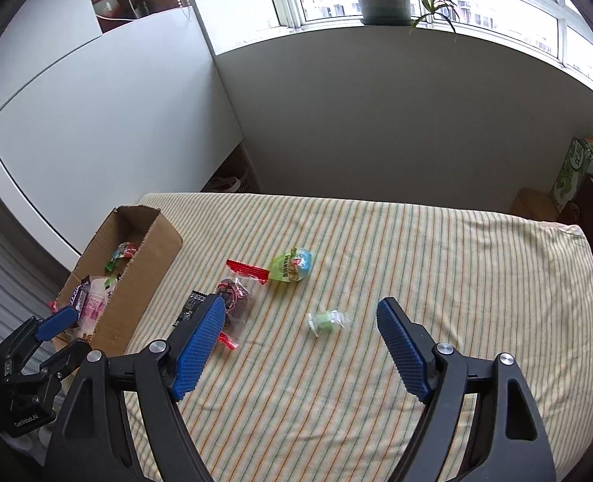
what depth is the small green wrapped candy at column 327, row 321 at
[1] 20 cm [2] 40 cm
1
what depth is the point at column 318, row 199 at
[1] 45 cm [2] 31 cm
2
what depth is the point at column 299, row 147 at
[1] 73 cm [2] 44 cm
1
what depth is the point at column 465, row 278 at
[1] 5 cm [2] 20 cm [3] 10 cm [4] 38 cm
2
